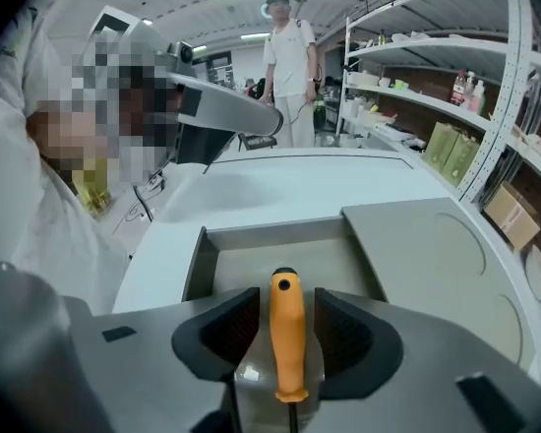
What's the distance from my viewpoint to the point at 218,99? roughly 8.8 cm
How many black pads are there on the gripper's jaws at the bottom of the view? Two
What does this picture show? A gripper's dark-padded jaws are around an orange-handled tool above a grey tray on a white table, with a person standing in the background and shelves on the right.
